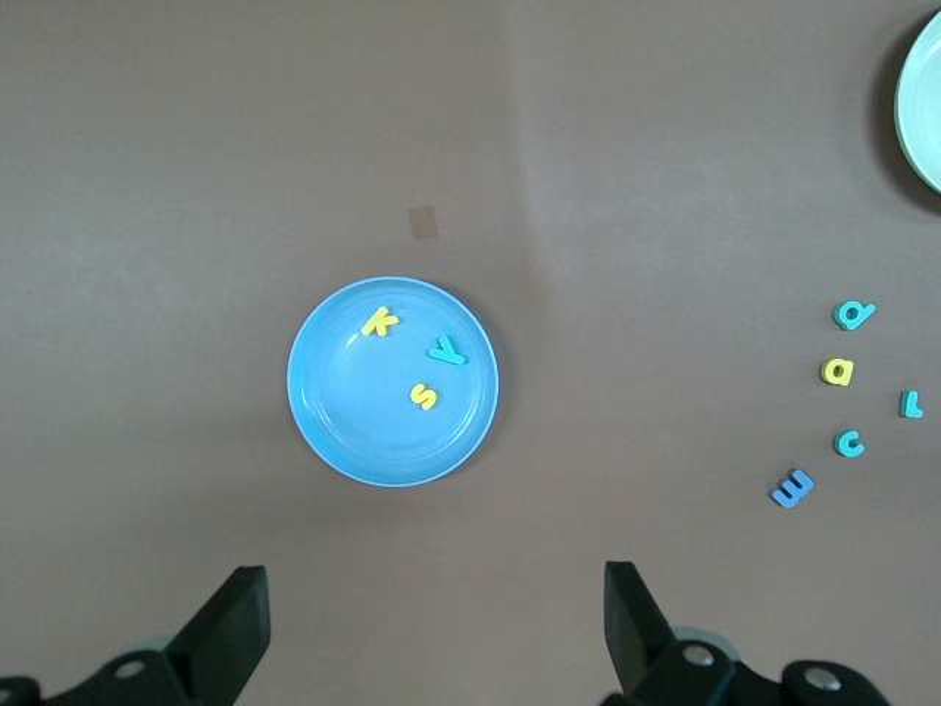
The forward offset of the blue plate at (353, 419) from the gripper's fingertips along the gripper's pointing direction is 38.7 cm.
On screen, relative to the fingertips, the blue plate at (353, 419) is higher.
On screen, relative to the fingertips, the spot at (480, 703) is lower.
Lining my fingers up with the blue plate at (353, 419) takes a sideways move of 10.8 cm to the left.
